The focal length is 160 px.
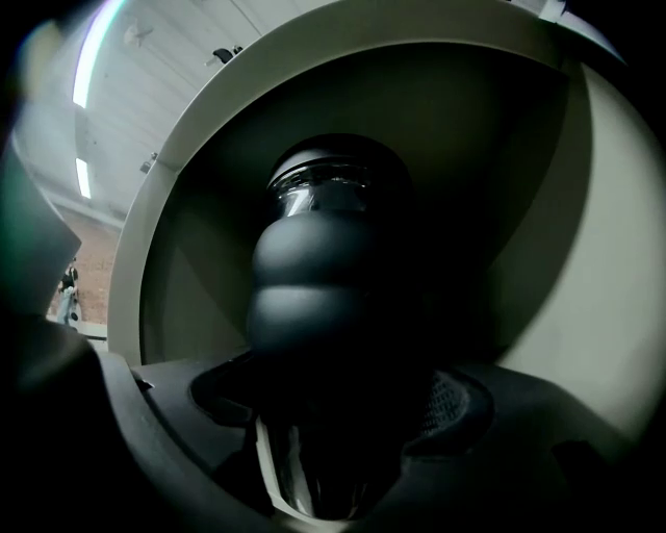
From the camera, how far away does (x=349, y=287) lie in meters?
0.072

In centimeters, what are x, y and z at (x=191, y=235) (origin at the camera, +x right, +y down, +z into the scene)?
(-12.3, -2.7, 10.6)

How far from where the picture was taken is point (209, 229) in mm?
117

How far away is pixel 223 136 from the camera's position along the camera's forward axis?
2.82 inches

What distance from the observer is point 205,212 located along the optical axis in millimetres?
113

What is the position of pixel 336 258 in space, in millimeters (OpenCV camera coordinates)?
(1, -4, 71)

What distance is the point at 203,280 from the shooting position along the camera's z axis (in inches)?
4.48

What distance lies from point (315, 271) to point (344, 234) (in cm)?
2.2

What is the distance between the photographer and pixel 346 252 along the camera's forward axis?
0.072 meters

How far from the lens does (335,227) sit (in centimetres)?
7.3

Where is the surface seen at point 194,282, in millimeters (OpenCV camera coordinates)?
(-121, 13, 108)

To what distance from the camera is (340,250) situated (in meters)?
0.072

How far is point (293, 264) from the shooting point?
0.246 ft
